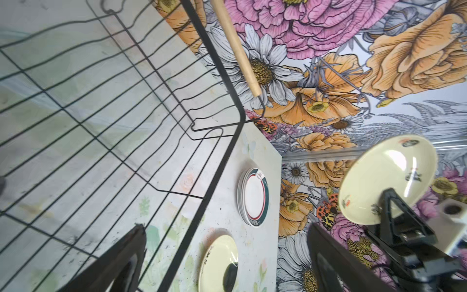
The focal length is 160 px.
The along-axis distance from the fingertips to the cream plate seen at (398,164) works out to 14.5 centimeters.
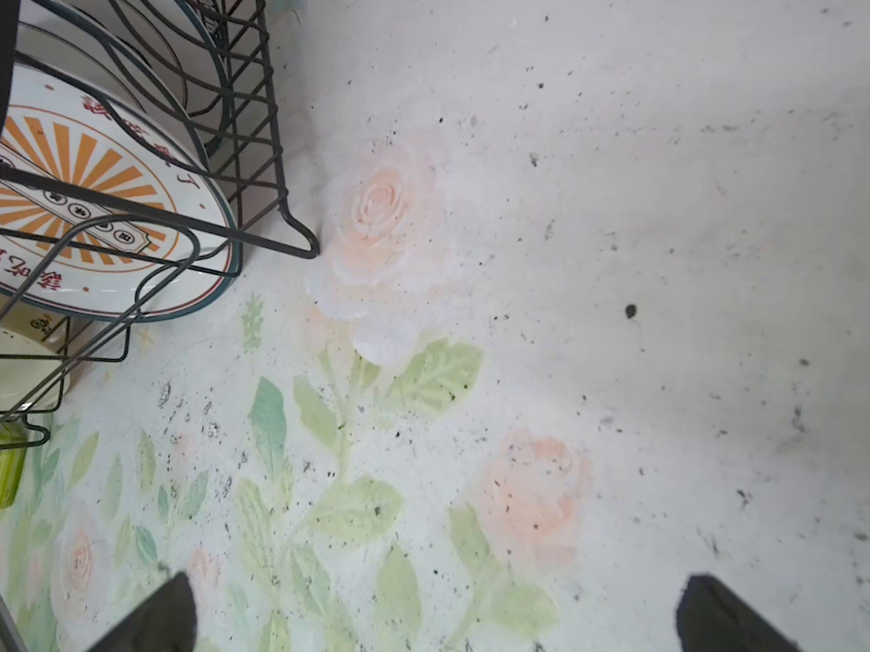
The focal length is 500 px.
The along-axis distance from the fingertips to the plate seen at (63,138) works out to 17.5 centimeters.
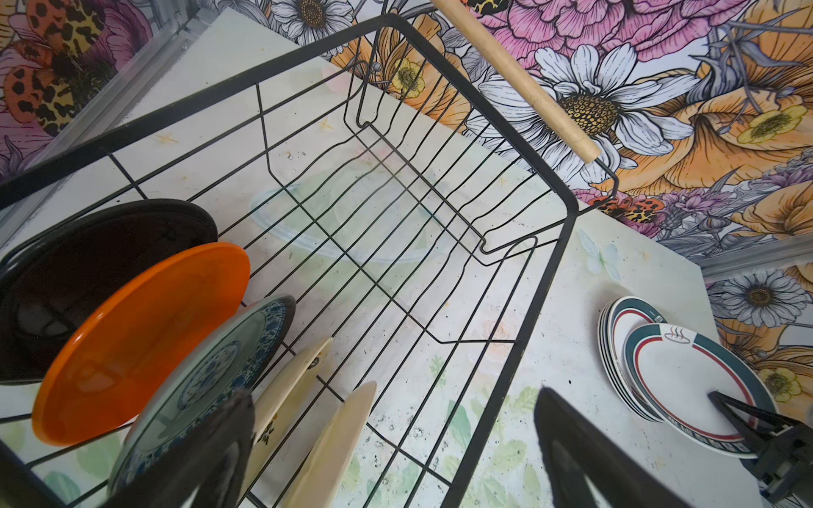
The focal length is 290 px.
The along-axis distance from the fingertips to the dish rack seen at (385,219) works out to 32.0 centimeters.
